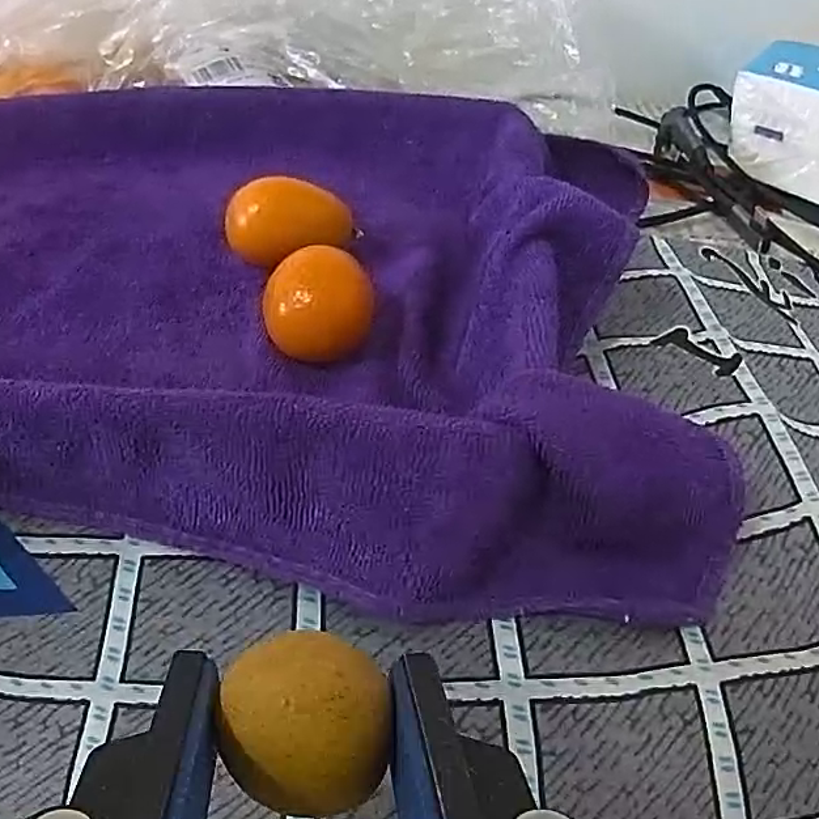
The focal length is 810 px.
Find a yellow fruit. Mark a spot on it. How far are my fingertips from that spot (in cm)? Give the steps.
Where the fingertips would meet: pixel (310, 693), depth ≈ 12.9 cm
Yellow fruit: pixel (308, 738), depth ≈ 10.3 cm
Ahead = object depth − fingertip depth = 10.3 − 12.9 = -2.6 cm
Right of the fingertips ≈ 0.0 cm
Down from the fingertips ≈ -0.1 cm
Total distance = √(ahead² + right² + down²) = √((-2.6)² + 0.0² + (-0.1)²) = 2.6 cm
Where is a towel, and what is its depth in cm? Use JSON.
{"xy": [155, 365], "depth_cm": 23.4}
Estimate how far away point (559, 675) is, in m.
0.16
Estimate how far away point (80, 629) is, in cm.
17.6
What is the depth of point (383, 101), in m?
0.31
